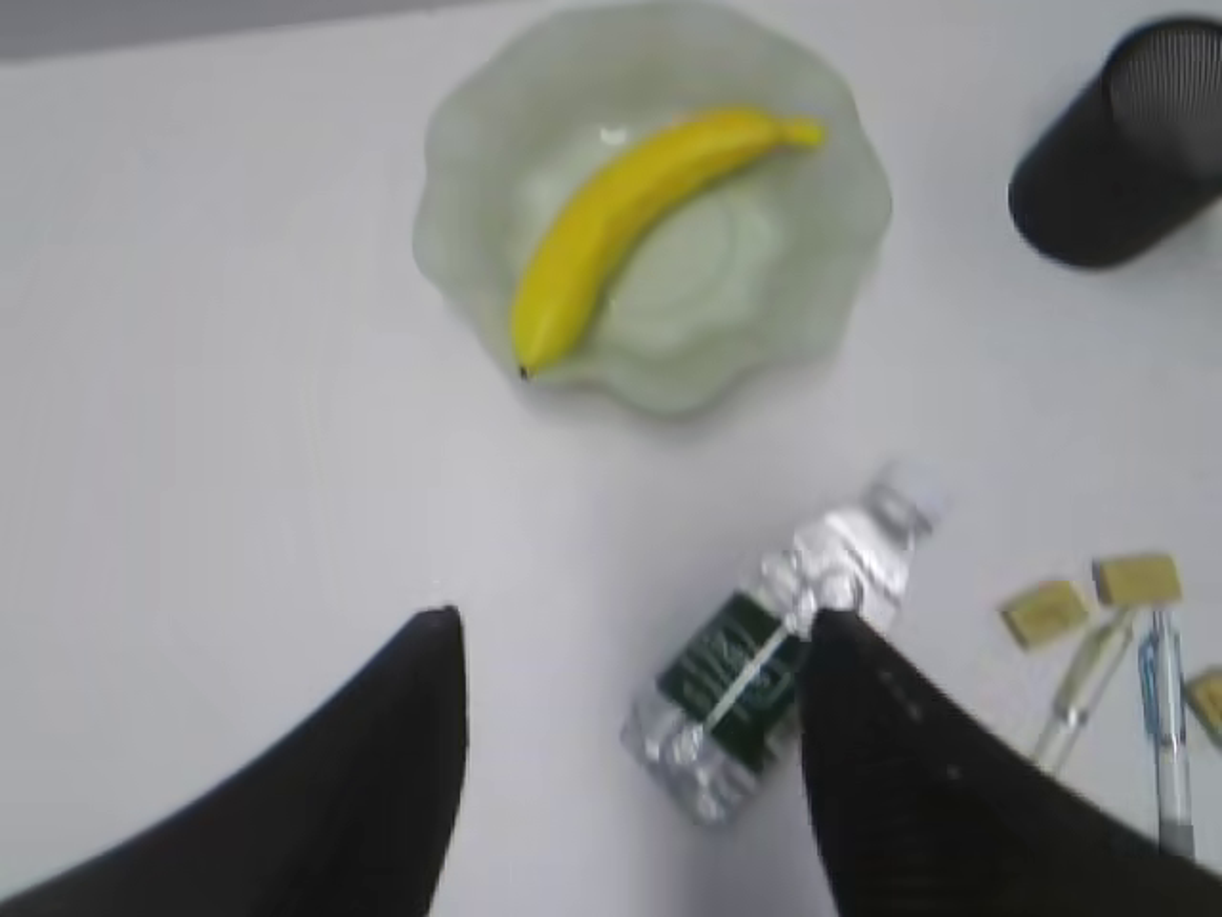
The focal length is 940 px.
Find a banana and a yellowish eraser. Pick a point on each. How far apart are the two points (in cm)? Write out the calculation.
Banana: pixel (669, 167), depth ~ 44.8 cm
Yellowish eraser: pixel (1051, 610), depth ~ 42.2 cm
Offset in the image plane ~ 26.6 cm
Depth offset = 44.8 - 42.2 = 2.6 cm
Straight-line distance = sqrt(offset in the image plane**2 + depth offset**2) = sqrt(26.6**2 + 2.6**2) = 26.7 cm
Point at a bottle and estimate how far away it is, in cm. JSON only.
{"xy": [711, 726], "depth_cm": 36.7}
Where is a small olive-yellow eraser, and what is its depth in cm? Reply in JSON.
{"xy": [1203, 688], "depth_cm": 41.4}
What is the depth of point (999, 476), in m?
0.448
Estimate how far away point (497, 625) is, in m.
0.434
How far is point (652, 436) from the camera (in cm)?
45.4
